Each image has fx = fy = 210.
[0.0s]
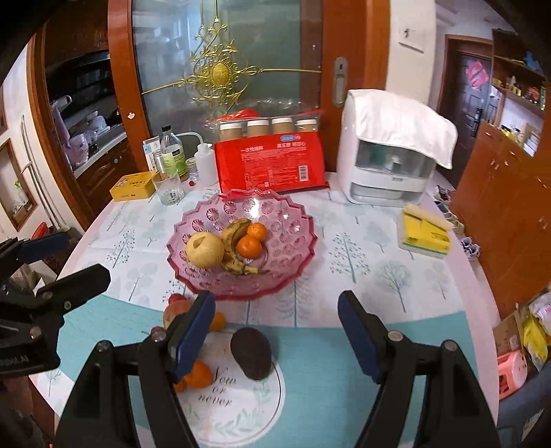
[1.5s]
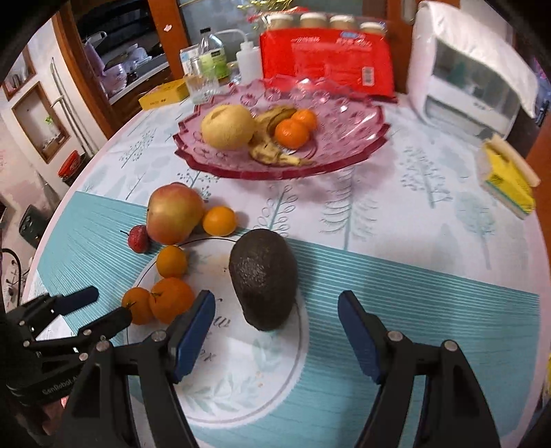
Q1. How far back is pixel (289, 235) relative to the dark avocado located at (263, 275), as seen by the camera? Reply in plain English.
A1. The additional distance from the camera to pixel (289, 235), beyond the dark avocado located at (263, 275), is 71 mm.

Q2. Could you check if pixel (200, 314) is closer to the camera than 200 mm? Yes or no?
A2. Yes.

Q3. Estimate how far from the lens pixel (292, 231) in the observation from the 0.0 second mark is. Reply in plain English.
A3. In camera coordinates, pixel (292, 231) in the observation from the 0.0 second mark has a depth of 422 mm.

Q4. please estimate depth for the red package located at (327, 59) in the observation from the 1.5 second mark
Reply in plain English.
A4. The estimated depth of the red package located at (327, 59) in the observation from the 1.5 second mark from the camera is 295 mm.

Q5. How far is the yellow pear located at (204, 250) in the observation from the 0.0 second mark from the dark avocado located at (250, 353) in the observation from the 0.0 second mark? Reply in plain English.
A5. From the yellow pear located at (204, 250) in the observation from the 0.0 second mark to the dark avocado located at (250, 353) in the observation from the 0.0 second mark it is 182 mm.

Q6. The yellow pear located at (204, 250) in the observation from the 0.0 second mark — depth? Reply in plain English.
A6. From where the picture was taken, the yellow pear located at (204, 250) in the observation from the 0.0 second mark is about 337 mm away.

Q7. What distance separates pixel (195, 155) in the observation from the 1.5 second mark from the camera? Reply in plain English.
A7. From where the picture was taken, pixel (195, 155) in the observation from the 1.5 second mark is about 215 mm away.

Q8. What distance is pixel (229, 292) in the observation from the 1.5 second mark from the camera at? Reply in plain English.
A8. From where the picture was taken, pixel (229, 292) in the observation from the 1.5 second mark is about 195 mm away.

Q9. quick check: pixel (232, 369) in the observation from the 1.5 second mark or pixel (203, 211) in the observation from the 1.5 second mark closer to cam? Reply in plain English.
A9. Between pixel (232, 369) in the observation from the 1.5 second mark and pixel (203, 211) in the observation from the 1.5 second mark, the lens is nearest to pixel (232, 369) in the observation from the 1.5 second mark.

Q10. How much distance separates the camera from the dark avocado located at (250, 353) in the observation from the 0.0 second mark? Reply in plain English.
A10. In camera coordinates, the dark avocado located at (250, 353) in the observation from the 0.0 second mark has a depth of 250 mm.

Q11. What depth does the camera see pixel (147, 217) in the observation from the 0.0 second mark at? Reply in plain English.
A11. From the look of it, pixel (147, 217) in the observation from the 0.0 second mark is 519 mm from the camera.

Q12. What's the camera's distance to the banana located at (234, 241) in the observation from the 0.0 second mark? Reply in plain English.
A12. The camera sees the banana located at (234, 241) in the observation from the 0.0 second mark at a depth of 422 mm.

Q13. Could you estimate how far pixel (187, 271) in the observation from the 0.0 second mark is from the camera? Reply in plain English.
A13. In camera coordinates, pixel (187, 271) in the observation from the 0.0 second mark has a depth of 339 mm.

